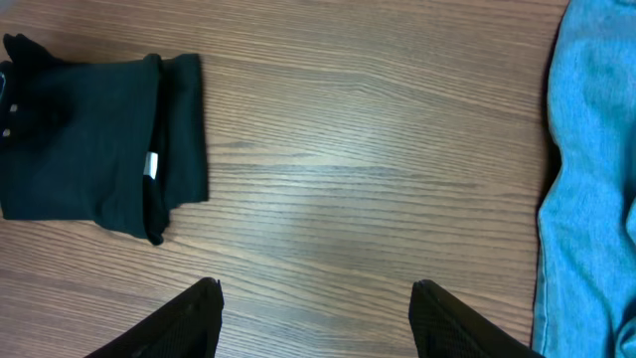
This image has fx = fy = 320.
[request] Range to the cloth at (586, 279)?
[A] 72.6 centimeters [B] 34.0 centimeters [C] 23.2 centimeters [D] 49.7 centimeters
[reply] [B] 34.0 centimeters
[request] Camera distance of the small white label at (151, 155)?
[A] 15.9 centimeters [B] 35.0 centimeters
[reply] [B] 35.0 centimeters
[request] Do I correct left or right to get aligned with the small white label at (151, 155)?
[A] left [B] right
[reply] [A] left
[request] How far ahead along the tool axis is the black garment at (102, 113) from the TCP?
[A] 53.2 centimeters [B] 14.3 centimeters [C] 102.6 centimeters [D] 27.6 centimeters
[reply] [D] 27.6 centimeters
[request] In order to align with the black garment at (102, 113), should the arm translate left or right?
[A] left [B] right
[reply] [A] left
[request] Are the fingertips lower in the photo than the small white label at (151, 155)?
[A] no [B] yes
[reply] [B] yes
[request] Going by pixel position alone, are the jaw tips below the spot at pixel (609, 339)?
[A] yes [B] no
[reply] [B] no
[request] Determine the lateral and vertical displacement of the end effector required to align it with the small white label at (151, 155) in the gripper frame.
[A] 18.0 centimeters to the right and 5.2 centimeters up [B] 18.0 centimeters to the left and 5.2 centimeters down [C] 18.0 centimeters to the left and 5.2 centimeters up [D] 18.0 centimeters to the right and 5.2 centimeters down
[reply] [B] 18.0 centimeters to the left and 5.2 centimeters down
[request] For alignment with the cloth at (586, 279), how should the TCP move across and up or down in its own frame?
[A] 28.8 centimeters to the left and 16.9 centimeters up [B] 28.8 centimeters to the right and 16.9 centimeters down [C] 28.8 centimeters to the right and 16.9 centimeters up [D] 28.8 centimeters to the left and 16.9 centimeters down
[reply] [B] 28.8 centimeters to the right and 16.9 centimeters down
